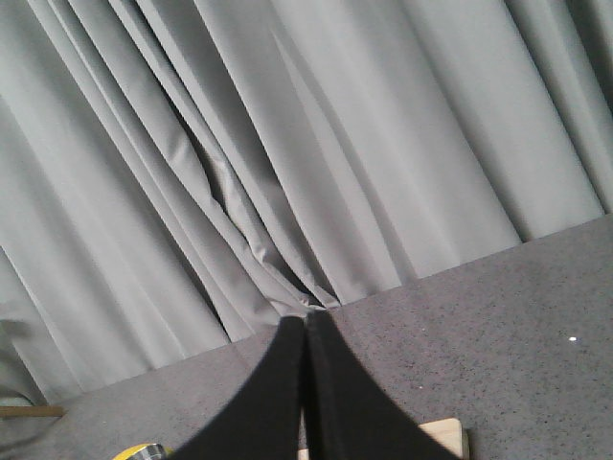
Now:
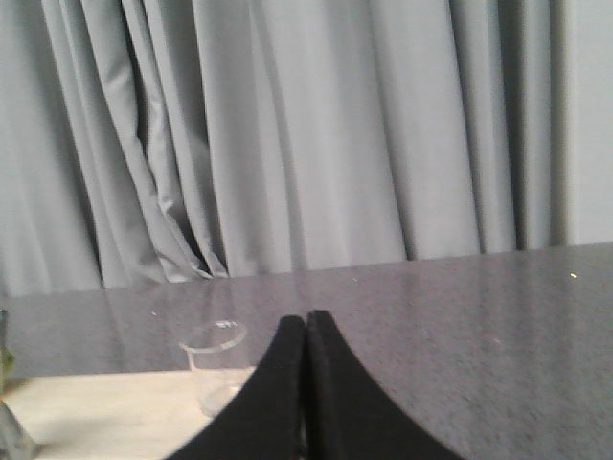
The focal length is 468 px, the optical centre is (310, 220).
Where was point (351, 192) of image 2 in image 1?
[438, 189]
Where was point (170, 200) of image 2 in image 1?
[262, 249]
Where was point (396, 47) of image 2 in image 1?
[443, 24]
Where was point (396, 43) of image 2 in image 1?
[441, 20]
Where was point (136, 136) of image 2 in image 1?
[213, 198]
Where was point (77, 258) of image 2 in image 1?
[198, 321]
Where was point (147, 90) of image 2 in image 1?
[210, 154]
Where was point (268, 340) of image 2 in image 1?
[403, 382]
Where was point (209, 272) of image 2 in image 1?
[321, 305]
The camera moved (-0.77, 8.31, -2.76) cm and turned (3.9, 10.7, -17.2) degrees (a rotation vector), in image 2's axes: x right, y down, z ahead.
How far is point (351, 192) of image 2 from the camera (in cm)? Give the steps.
Same point in image 1: (438, 189)
Lens distortion: small
With the camera's turn undone = (438, 189) rotated by (-3.9, -10.7, 17.2) degrees = (347, 246)
Parallax in y = 246 - 192 = 54 px
Pixels from centre = 246 - 220 = 26 px
Depth = (focal length * move down - pixels from centre * move ahead) / parallax = (468 * 8.31 - 26 * (-2.76)) / 54 = (3889.08 - (-71.76)) / 54 = 3960.84 / 54 = 73.3 cm
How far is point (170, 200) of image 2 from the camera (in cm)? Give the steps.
Same point in image 1: (262, 249)
Lens distortion: small
With the camera's turn undone = (262, 249) rotated by (-3.9, -10.7, 17.2) degrees = (160, 253)
Parallax in y = 253 - 200 = 53 px
Pixels from centre = 253 - 220 = 33 px
Depth = (focal length * move down - pixels from centre * move ahead) / parallax = (468 * 8.31 - 33 * (-2.76)) / 53 = (3889.08 - (-91.08)) / 53 = 3980.16 / 53 = 75.1 cm
